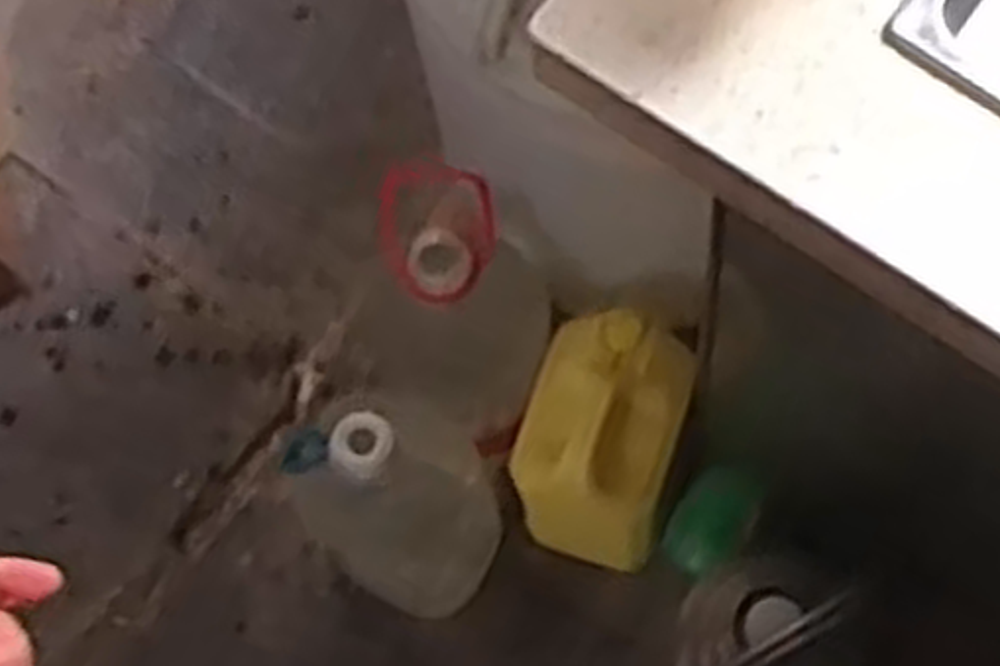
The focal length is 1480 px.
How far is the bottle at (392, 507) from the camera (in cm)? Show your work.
Edge pixels: (317, 414), (478, 591)
True size: about 21.2 cm
Size in the image = sqrt((478 - 317)^2 + (591 - 414)^2) = 239 px
Distance = focal length * true size / size in the image = 1480 * 21.2 / 239 = 131.3 cm
